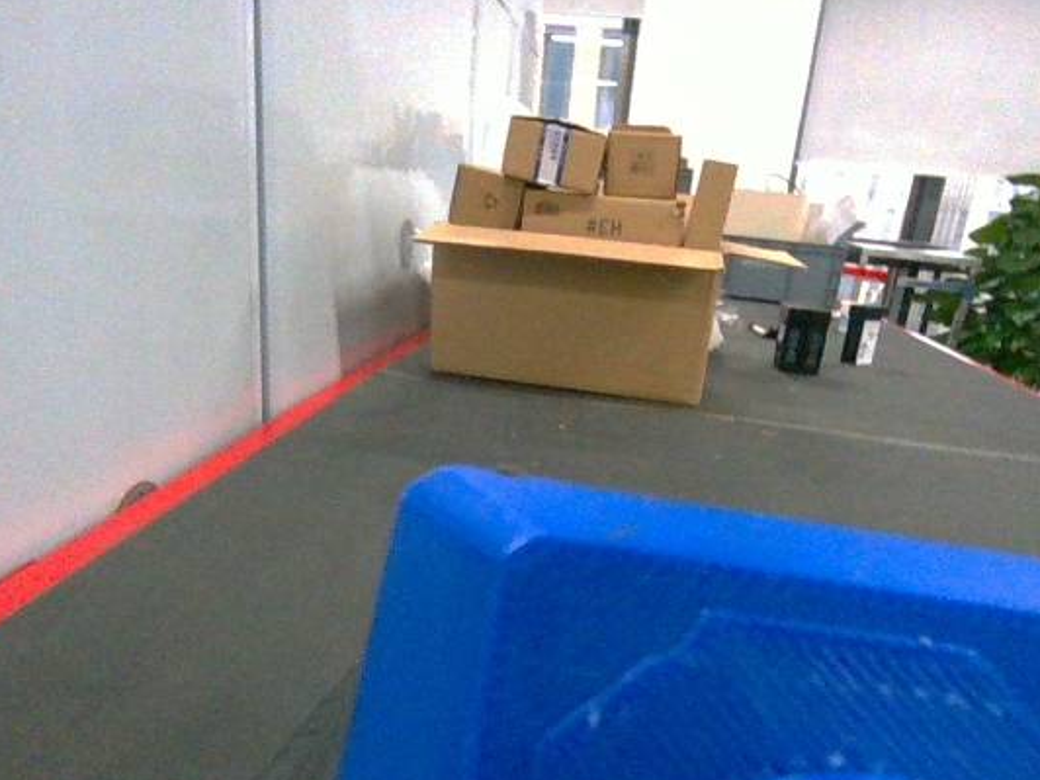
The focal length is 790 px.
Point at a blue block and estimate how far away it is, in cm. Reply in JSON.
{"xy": [610, 677], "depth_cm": 6.7}
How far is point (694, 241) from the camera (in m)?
1.294
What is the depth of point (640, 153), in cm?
126.7
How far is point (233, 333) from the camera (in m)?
1.001
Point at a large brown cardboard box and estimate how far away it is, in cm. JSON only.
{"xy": [554, 153], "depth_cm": 127.0}
